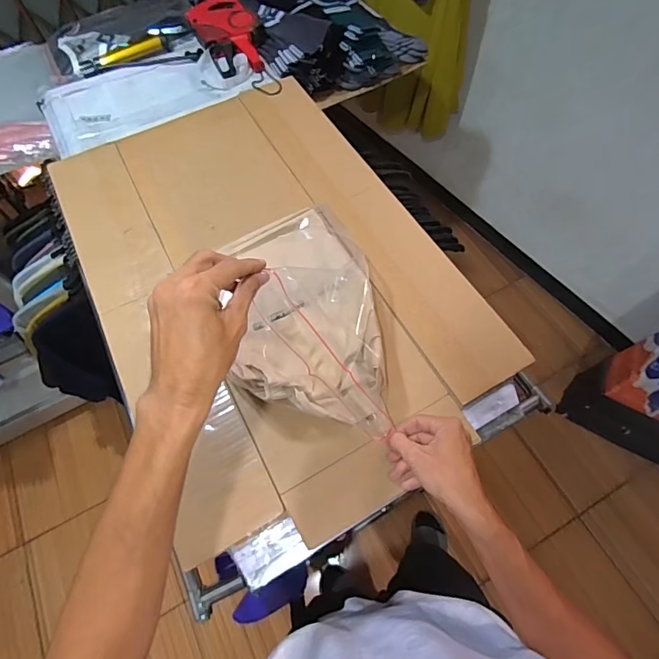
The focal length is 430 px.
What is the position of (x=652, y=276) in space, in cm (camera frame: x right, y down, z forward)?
(105.9, -17.4, 137.4)

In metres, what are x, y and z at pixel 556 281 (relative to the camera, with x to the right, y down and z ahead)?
(0.895, -0.189, 1.660)

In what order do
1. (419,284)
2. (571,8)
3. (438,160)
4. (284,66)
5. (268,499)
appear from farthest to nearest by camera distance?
(438,160)
(571,8)
(284,66)
(419,284)
(268,499)

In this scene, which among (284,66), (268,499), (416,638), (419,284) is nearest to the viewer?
(416,638)

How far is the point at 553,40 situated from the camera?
1296mm

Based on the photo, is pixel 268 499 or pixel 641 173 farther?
pixel 641 173

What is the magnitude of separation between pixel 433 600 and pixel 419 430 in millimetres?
206

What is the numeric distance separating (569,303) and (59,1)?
7.388 ft

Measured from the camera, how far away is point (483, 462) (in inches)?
57.39

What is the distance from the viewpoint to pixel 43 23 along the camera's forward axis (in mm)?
1634

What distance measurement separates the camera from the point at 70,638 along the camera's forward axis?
316 millimetres

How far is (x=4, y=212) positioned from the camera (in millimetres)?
1233

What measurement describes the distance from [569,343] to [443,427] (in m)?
1.355

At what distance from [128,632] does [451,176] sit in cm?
187.4

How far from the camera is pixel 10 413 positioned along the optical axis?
1.511 metres

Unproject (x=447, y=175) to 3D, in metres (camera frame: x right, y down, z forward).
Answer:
(0.519, -0.674, 1.841)

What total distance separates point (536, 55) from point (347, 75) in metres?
0.767

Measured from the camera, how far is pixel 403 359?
59.4 centimetres

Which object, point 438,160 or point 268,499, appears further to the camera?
point 438,160

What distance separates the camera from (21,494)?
4.914ft

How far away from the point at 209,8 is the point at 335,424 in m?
0.939

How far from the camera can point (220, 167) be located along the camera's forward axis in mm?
779

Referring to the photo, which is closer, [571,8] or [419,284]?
[419,284]
